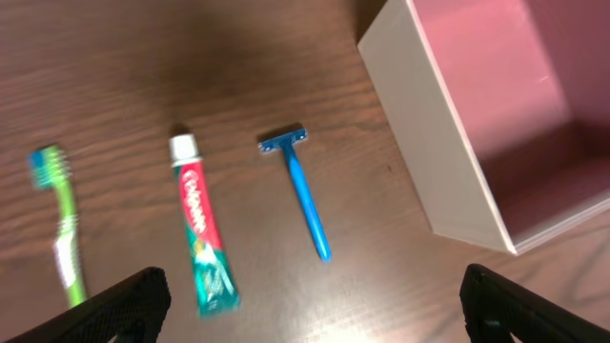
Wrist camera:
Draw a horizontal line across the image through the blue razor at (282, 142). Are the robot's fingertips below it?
Yes.
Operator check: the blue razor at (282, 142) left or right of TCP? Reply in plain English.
For alignment with the blue razor at (282, 142), the direction of travel is left.
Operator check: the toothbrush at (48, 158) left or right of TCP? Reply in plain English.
For alignment with the toothbrush at (48, 158), the direction of travel is left.
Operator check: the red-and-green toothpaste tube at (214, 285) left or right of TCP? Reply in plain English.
For alignment with the red-and-green toothpaste tube at (214, 285), the direction of travel is left.
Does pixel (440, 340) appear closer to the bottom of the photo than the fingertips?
Yes.
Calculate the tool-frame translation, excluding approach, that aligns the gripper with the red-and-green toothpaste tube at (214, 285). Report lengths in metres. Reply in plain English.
The in-plane displacement from the gripper axis to the red-and-green toothpaste tube at (214, 285) amounts to 0.072 m to the left and 0.112 m down.
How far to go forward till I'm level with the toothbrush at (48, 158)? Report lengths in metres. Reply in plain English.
The fingertips would draw even with the toothbrush at (48, 158) after a forward move of 0.145 m.
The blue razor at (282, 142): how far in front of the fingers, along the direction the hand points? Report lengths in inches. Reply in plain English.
Only counting the approach direction, the blue razor at (282, 142) is forward of the fingertip plane by 6.8 in.
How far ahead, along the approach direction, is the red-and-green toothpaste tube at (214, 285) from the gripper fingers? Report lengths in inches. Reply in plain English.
The axial distance from the jaws to the red-and-green toothpaste tube at (214, 285) is 4.2 in.
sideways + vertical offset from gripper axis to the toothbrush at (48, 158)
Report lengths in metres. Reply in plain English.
The sideways and vertical offset from the gripper's axis to the toothbrush at (48, 158) is 0.200 m to the left and 0.022 m down.
